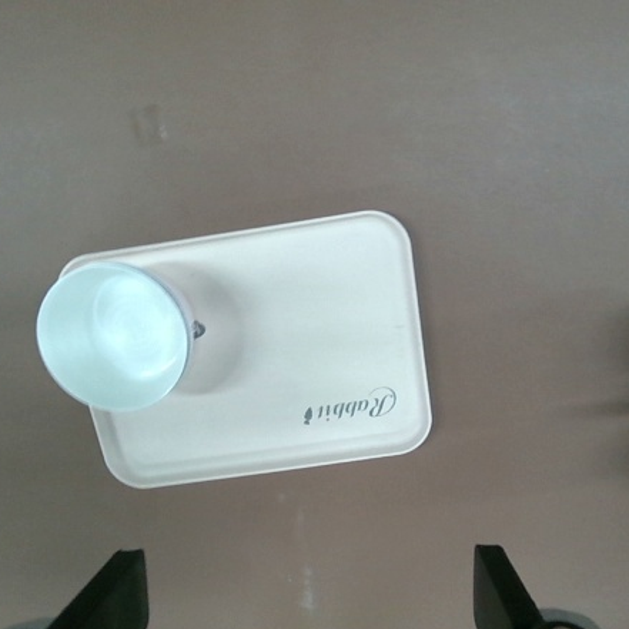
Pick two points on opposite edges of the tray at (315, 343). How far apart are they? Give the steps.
Physical size ≈ 22.3 cm
Edge pixels: (232, 233), (269, 471)
Apparent size = √((269 - 232)² + (471 - 233)²) = 241 px
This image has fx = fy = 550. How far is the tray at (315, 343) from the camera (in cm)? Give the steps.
Depth = focal length · physical size / apparent size = 550 · 22.3 / 241 = 50.9 cm
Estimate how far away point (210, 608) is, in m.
0.571
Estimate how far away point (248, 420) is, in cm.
51.5
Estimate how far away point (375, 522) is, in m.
0.543
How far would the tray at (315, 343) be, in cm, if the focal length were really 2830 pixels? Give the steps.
Depth = focal length · physical size / apparent size = 2830 · 22.3 / 241 = 261.9 cm
